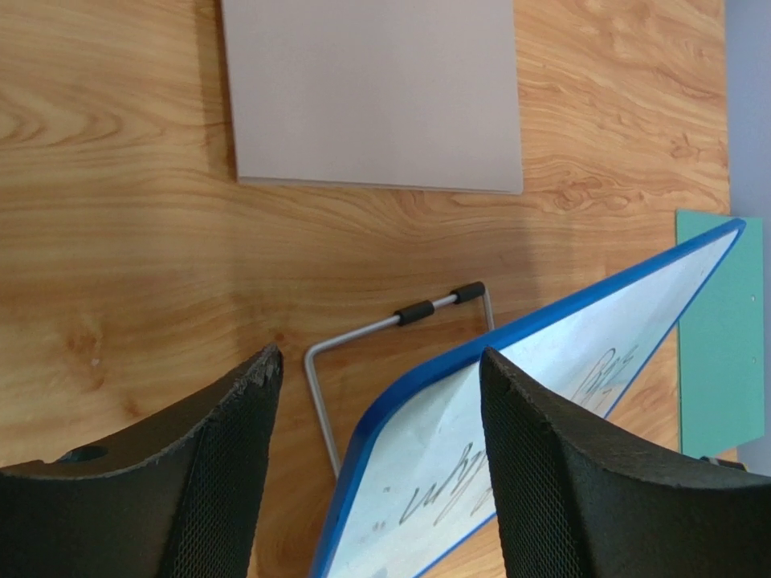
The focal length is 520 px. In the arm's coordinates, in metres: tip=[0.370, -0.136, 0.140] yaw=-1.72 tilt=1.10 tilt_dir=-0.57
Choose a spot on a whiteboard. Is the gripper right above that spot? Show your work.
Whiteboard: pixel (411, 502)
Going straight down, the gripper lands at: (210, 347)
Error right in the picture ≈ 0.045 m
Error up in the picture ≈ -0.058 m
Picture right, in the arm's axes = (cos(yaw), sin(yaw)) = (cos(-1.72), sin(-1.72)) = (-0.149, -0.989)
Picture up, in the arm's axes = (-sin(yaw), cos(yaw)) = (0.989, -0.149)
Move = error right * picture right + error up * picture up = 0.045 * (-0.149, -0.989) + (-0.058) * (0.989, -0.149) = (-0.064, -0.036) m
Goal = tip + move = (0.370, -0.136) + (-0.064, -0.036) = (0.306, -0.172) m
Length of the move = sqrt((-0.064)^2 + (-0.036)^2) = 0.073 m
Lined up (within 0.02 m)? 0.073 >= 0.02, so no
